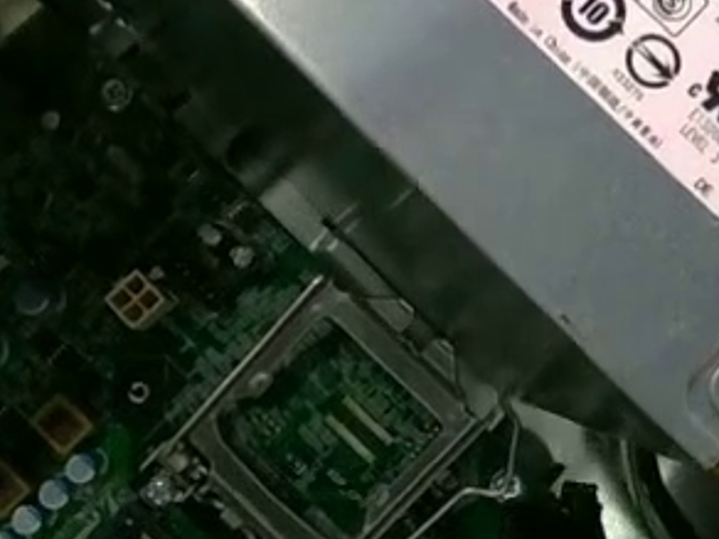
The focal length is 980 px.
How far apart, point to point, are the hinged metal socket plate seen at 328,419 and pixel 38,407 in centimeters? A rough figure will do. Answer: 7
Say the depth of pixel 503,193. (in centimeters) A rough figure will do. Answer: 10
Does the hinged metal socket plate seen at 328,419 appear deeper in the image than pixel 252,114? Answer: Yes
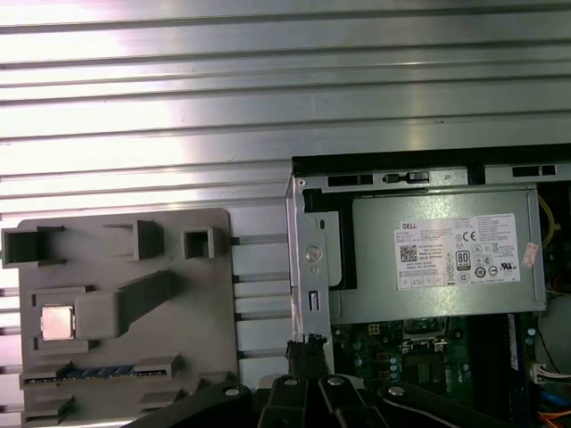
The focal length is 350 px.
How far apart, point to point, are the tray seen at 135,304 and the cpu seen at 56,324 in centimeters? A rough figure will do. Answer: 14
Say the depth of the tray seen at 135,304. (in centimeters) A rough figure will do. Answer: 27
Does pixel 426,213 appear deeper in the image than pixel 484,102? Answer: No
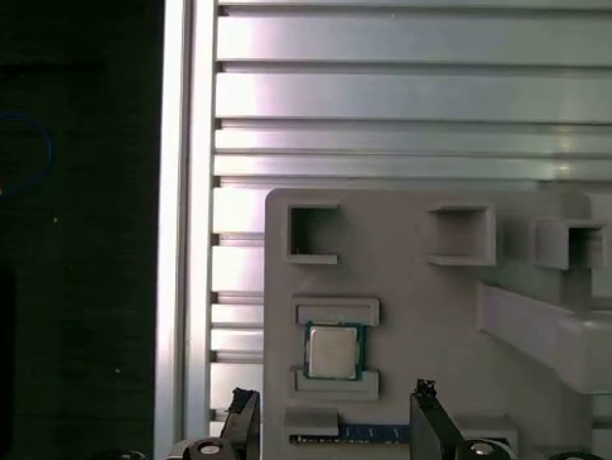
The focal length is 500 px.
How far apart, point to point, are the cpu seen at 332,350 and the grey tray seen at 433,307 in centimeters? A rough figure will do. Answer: 7
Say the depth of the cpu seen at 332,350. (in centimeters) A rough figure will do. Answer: 32
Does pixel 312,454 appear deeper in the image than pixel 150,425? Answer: No
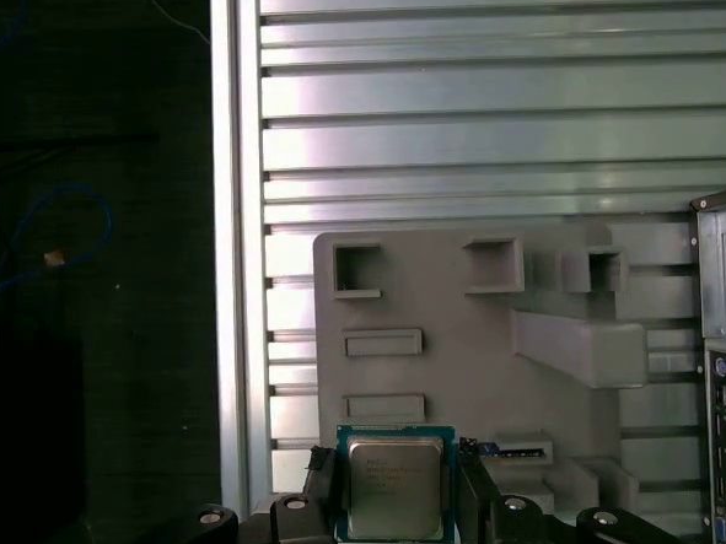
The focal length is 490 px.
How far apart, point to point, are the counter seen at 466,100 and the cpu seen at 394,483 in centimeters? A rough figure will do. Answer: 30
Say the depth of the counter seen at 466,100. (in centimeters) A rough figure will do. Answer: 36
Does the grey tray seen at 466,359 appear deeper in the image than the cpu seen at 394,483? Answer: Yes
